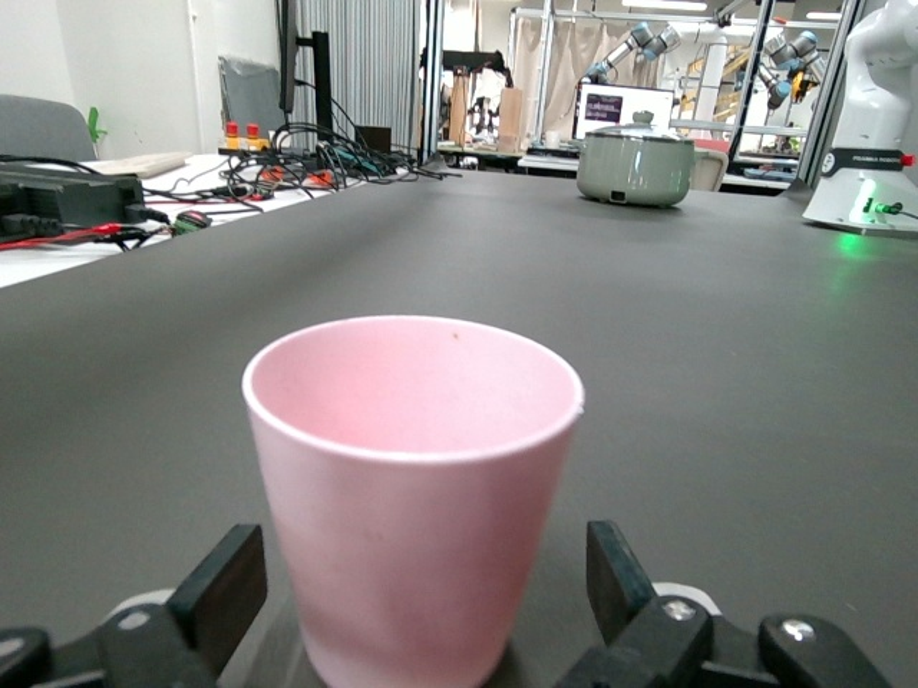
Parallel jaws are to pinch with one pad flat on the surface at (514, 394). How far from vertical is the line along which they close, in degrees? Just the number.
79

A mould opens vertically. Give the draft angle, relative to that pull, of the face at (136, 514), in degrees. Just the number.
90

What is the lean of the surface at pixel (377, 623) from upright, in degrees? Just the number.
9

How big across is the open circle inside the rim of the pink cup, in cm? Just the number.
6.8

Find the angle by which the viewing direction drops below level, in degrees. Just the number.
21

